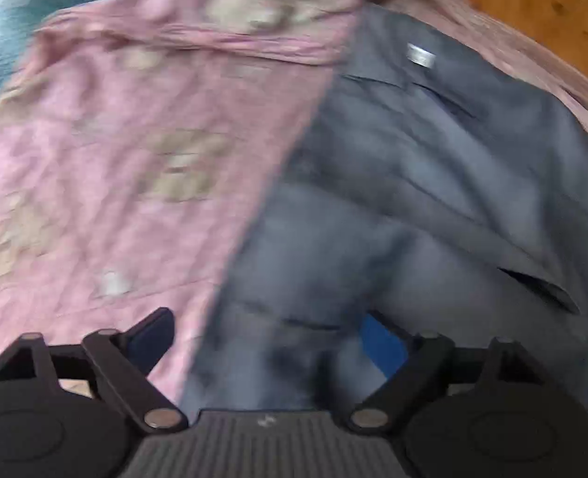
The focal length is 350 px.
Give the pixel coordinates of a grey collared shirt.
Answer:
[428,178]

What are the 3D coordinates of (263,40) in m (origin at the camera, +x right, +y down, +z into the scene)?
(-0.022, -0.158, 0.245)

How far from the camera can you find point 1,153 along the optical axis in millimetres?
185

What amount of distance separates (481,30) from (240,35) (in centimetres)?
28.3

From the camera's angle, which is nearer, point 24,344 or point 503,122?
point 24,344

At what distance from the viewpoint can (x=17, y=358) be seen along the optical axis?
6.8cm

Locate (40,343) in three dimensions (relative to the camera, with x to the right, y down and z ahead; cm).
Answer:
(-7.1, 3.1, 7.7)

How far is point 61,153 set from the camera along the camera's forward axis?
0.637 ft

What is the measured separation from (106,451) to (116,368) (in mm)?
31

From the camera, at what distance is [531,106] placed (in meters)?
0.229

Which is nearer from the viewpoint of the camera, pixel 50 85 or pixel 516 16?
pixel 50 85

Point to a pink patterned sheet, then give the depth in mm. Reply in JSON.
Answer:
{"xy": [102, 160], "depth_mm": 198}

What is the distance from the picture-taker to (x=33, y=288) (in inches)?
6.44

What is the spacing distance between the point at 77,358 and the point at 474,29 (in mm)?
447

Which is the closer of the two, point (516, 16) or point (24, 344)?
point (24, 344)

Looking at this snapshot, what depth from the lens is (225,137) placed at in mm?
218

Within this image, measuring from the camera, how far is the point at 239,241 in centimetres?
19.3

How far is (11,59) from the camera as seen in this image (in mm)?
210

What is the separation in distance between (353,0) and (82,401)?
0.347 metres
